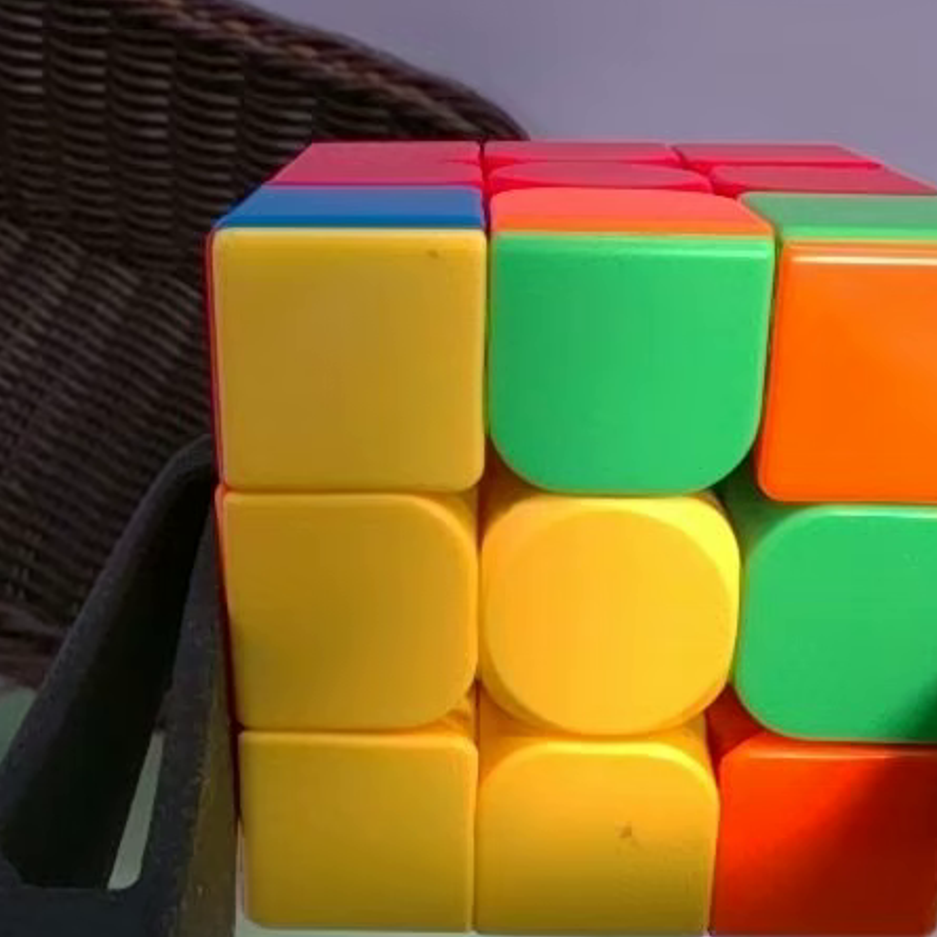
> Grasp planning: width of the puzzle cube near (609, 567)? Answer in cm.
2.0
> Where along the depth axis is the puzzle cube near (609, 567), counting from the camera? Answer in cm.
10.6
